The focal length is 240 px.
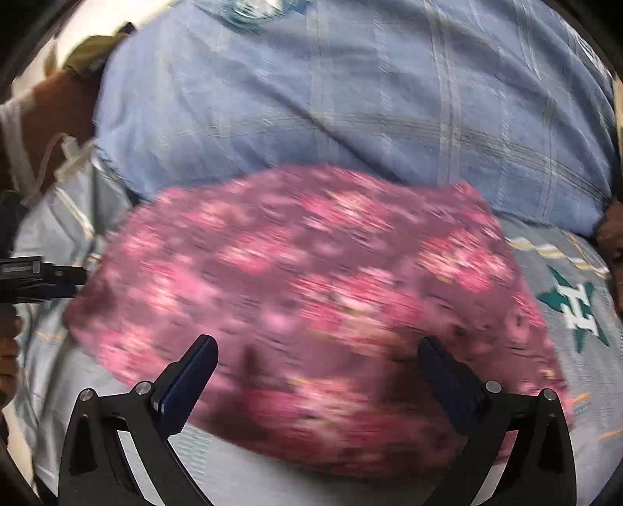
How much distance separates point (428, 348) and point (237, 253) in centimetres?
16.2

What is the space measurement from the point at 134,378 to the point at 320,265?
161mm

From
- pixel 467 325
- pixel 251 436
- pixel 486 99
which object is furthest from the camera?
pixel 486 99

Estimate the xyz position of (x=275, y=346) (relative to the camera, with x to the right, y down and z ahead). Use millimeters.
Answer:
(-23, 46, 131)

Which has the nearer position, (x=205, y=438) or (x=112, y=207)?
(x=205, y=438)

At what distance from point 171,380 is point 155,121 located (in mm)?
414

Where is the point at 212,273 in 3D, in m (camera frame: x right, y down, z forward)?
(-0.081, 0.006, 0.180)

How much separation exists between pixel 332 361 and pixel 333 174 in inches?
8.34

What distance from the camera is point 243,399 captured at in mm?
110

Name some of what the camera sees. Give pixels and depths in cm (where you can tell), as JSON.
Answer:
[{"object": "grey bedsheet", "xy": [576, 350]}, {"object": "blue plaid pillow", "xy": [350, 105], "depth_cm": 22.0}]

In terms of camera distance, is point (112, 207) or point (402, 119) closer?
point (402, 119)

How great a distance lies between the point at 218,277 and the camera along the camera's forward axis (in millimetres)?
177

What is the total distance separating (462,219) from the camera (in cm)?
20.2

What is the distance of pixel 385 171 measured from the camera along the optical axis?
25.3cm

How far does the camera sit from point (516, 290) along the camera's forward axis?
13.9 cm

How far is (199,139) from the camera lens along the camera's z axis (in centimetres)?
29.4

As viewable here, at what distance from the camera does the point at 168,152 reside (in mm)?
318

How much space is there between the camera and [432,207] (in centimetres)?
21.9
